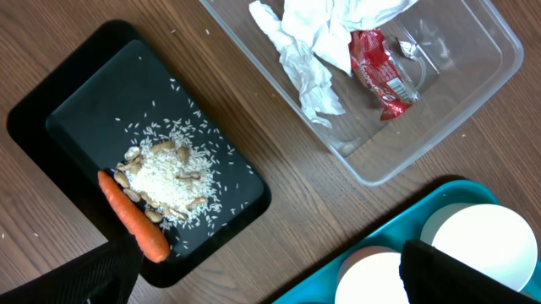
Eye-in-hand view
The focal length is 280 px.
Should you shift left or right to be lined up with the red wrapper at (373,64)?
right
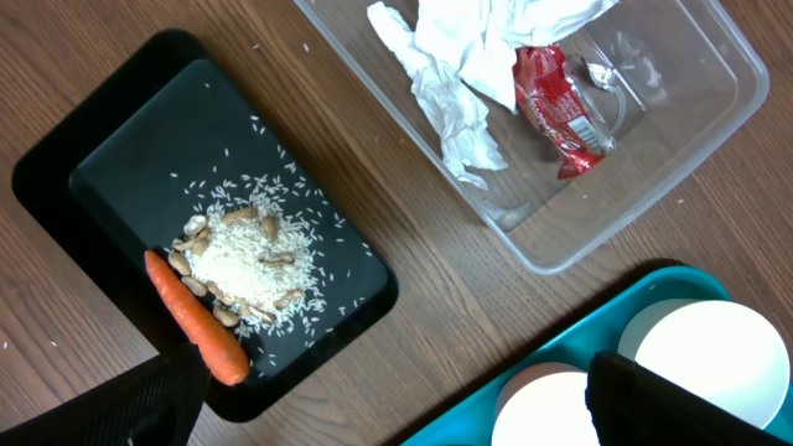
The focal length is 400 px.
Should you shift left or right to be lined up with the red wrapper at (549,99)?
right
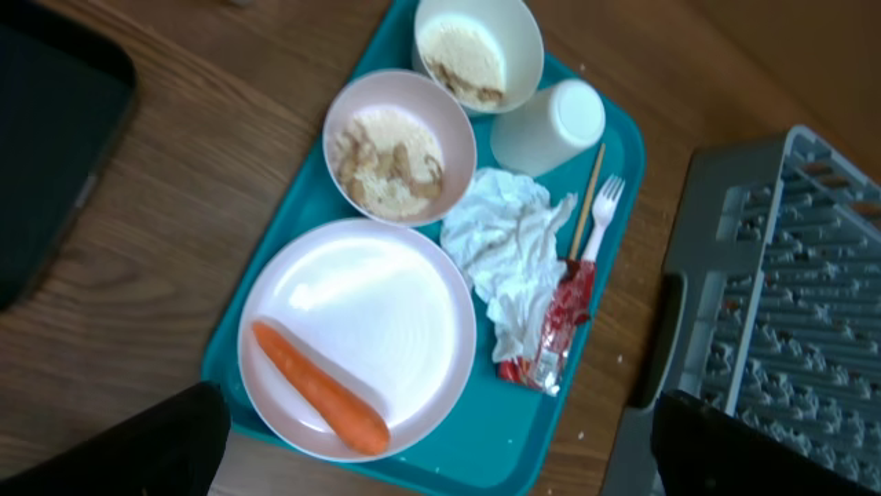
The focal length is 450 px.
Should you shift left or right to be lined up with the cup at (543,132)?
right
